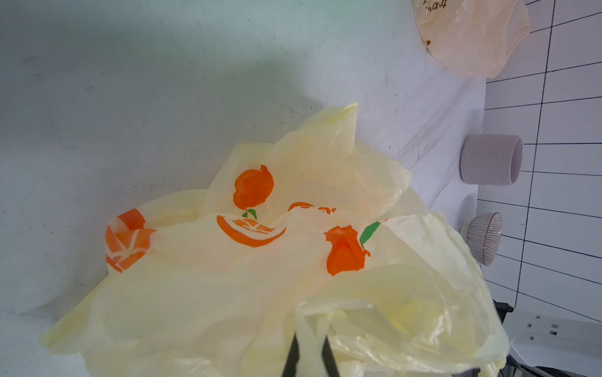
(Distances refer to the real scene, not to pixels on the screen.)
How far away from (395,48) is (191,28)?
0.268 metres

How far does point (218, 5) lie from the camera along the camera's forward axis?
0.638ft

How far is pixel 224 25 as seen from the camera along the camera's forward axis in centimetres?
19.9

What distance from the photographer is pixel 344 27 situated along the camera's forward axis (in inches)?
10.86

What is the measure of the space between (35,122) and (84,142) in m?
0.023

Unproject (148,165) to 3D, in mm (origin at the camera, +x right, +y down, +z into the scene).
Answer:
(-111, -16, 178)

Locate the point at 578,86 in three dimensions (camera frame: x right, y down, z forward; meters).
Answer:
(0.555, -0.192, 0.484)

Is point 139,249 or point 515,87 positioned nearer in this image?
point 139,249

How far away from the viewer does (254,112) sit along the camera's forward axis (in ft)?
0.733

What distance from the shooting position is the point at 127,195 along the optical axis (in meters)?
0.172

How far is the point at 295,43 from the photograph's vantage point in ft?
0.788

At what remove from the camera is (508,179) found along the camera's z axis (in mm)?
457

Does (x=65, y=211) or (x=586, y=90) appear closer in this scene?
(x=65, y=211)

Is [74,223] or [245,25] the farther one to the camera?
[245,25]

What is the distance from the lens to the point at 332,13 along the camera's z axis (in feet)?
0.865

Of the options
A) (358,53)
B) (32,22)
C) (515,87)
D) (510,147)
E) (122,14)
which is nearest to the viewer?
(32,22)

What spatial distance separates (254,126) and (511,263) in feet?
2.449

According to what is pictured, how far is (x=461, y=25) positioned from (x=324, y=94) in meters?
0.247

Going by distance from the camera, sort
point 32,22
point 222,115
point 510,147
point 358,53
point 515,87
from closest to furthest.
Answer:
1. point 32,22
2. point 222,115
3. point 358,53
4. point 510,147
5. point 515,87

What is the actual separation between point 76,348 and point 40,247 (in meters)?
0.065

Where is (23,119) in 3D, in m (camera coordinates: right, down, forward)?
(-0.157, -0.037, 0.139)

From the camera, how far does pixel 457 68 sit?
428 mm

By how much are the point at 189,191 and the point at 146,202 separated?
1.19 inches
